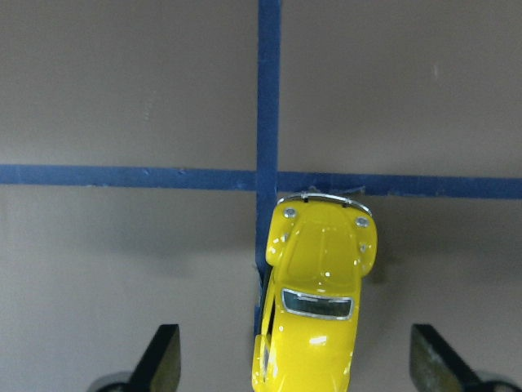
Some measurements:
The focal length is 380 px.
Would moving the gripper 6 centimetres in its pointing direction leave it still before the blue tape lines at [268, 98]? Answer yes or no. No
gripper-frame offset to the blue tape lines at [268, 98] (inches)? The gripper should go 0.4 inches to the left, 4.0 inches up and 1.0 inches forward.
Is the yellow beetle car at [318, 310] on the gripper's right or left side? Easy: right.
